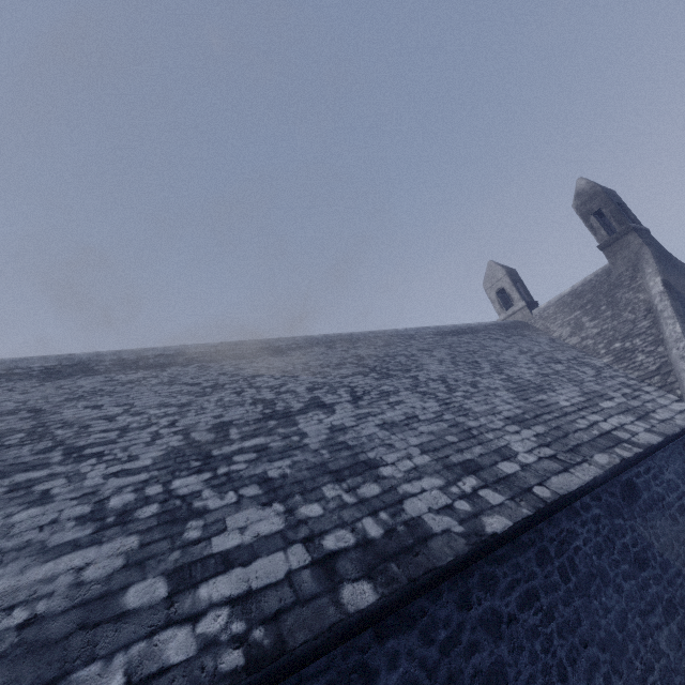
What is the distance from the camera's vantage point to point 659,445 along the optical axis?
21.7ft

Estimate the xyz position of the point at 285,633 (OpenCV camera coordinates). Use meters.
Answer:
(-0.48, 2.45, 2.88)

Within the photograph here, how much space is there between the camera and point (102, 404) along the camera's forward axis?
22.6 feet

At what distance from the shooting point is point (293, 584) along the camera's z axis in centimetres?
331

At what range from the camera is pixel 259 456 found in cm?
529

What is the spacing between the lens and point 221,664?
2641 mm

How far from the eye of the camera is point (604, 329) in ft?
42.5

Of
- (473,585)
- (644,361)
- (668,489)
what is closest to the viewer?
(473,585)

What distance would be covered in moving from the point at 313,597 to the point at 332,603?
19 cm

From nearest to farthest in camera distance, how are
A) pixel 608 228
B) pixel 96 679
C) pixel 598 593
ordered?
pixel 96 679
pixel 598 593
pixel 608 228

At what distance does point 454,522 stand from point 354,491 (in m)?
1.30

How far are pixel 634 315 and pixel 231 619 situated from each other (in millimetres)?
14907

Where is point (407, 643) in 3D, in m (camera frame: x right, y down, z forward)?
(0.63, 2.92, 3.32)

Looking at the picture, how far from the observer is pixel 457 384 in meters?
8.74

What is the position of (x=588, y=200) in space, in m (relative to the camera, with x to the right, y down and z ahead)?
(10.84, -6.26, 15.12)

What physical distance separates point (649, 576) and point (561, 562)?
1851 mm

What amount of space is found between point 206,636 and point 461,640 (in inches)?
101

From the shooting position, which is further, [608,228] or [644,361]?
[608,228]

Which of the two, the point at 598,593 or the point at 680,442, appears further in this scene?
the point at 680,442

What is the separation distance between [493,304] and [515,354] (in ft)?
29.9

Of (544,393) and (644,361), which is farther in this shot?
(644,361)

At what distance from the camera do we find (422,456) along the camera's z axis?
5.57m

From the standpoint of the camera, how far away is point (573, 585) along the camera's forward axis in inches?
175
